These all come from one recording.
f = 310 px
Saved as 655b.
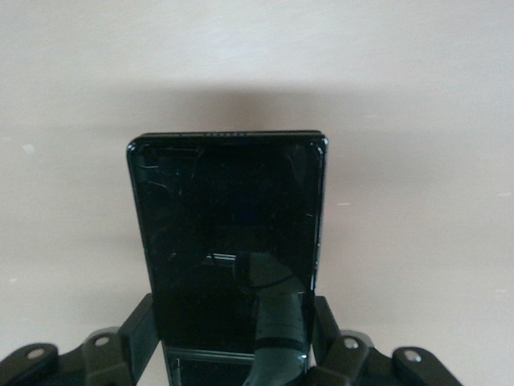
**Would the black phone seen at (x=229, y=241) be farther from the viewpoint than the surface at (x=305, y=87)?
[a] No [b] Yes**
a

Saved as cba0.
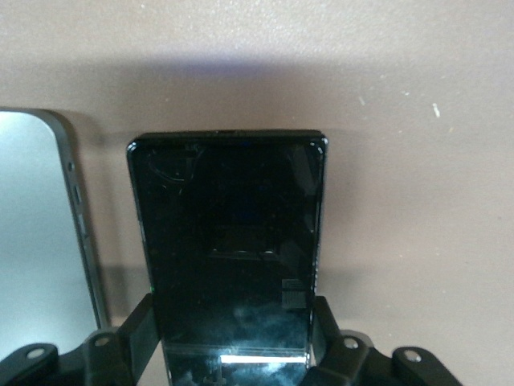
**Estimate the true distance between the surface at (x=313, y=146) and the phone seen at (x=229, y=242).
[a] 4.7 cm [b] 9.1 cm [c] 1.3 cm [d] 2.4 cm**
a

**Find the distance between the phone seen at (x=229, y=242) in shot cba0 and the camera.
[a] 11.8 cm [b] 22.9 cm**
a

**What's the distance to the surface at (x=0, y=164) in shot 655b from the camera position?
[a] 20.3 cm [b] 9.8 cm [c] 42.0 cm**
a

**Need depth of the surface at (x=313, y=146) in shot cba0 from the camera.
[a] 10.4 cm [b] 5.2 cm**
a

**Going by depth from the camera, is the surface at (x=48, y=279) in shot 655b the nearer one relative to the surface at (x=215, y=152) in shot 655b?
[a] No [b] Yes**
a

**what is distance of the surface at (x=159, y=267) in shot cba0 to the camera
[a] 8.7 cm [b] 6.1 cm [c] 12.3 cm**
c

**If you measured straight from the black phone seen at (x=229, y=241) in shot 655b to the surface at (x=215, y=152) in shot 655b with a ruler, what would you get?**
3.5 cm.

